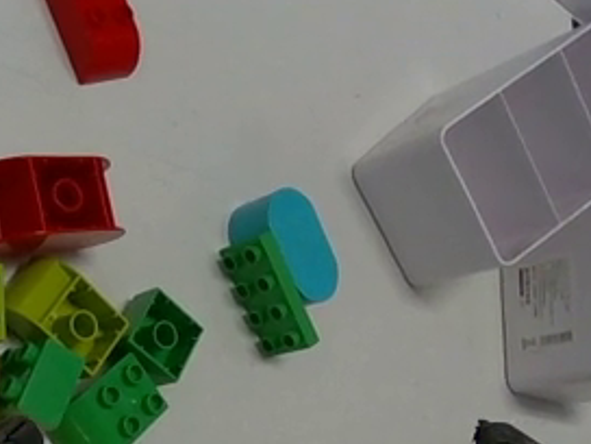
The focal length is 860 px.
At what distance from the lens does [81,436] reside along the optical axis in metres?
0.348

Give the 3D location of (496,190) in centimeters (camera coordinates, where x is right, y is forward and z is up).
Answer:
(12.8, 55.3, 1.9)

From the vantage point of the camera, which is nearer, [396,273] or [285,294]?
[285,294]

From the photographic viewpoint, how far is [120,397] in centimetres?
35.9

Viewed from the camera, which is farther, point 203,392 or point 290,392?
point 290,392

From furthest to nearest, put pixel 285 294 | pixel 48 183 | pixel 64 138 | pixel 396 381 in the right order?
pixel 396 381
pixel 285 294
pixel 64 138
pixel 48 183

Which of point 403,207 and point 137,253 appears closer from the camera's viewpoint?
point 137,253

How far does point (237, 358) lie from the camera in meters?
0.443

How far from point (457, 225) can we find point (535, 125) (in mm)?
99

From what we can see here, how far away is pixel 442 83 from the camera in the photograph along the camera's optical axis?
0.662 metres

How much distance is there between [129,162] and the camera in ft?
1.403

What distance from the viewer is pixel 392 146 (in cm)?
53.7

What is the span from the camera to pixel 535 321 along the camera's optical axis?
2.029ft

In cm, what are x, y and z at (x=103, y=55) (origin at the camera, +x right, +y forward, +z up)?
(-9.0, 41.2, 7.6)

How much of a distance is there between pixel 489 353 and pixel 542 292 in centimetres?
5.8

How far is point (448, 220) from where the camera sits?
52.6 cm

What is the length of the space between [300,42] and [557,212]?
191 millimetres

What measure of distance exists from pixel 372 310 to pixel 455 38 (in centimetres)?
26.5

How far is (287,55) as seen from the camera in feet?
1.761

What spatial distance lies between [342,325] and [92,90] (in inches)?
7.73

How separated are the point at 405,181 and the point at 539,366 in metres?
0.182

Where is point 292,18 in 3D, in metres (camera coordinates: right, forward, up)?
(-0.002, 0.549, 0.123)

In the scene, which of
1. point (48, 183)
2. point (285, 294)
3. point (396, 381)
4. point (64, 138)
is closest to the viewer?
point (48, 183)
